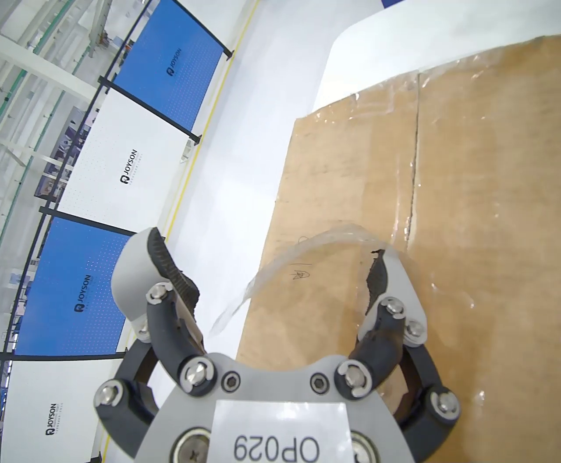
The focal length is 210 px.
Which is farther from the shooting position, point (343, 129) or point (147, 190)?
point (147, 190)

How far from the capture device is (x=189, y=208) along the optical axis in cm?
238.6

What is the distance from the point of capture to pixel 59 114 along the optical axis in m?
4.361

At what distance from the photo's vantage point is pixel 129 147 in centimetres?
226.2

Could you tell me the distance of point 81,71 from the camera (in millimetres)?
4435

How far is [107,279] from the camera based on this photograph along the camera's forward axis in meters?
2.253

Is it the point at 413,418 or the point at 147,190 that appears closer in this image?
the point at 413,418

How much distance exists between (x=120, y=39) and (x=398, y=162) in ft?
22.524

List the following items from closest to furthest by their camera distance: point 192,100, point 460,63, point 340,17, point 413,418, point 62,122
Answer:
point 413,418
point 460,63
point 340,17
point 192,100
point 62,122

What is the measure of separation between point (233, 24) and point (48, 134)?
4746 millimetres

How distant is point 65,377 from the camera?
6.766 ft

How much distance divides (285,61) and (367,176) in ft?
7.873

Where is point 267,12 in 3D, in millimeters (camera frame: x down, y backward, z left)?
(-3072, -2699, 61)

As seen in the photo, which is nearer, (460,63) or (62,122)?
(460,63)

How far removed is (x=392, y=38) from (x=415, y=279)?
504 millimetres

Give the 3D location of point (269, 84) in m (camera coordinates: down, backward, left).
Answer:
(-1.472, -1.995, 0.021)

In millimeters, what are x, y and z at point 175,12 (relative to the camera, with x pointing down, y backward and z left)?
(-2760, -2364, 1185)

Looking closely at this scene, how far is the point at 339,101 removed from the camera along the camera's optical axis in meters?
0.190

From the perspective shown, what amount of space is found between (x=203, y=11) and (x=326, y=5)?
1.856 metres

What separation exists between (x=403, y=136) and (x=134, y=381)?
0.198m

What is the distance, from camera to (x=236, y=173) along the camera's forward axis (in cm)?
189.1

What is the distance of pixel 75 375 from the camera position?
6.979 ft

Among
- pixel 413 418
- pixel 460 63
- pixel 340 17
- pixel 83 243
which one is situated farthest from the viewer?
pixel 83 243
